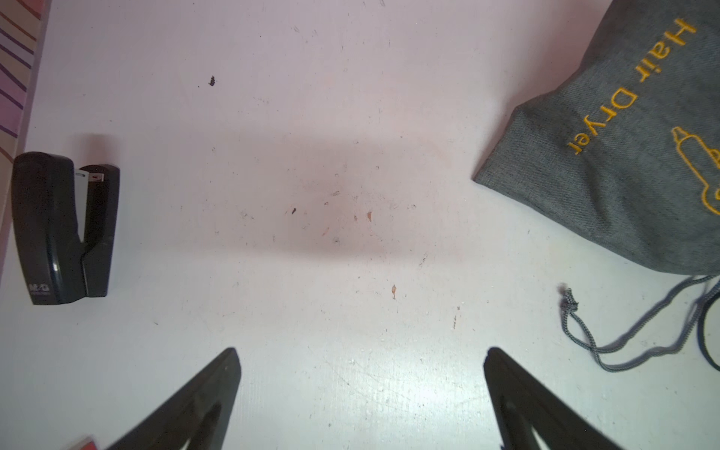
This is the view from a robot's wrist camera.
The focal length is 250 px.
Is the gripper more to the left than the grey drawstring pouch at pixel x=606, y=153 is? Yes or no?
Yes
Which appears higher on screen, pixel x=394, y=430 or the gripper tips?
In the photo, the gripper tips appear higher than pixel x=394, y=430.
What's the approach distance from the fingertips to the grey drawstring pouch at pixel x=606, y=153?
124 mm more.
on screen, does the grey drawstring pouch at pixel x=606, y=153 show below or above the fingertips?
The grey drawstring pouch at pixel x=606, y=153 appears above the fingertips in the shot.
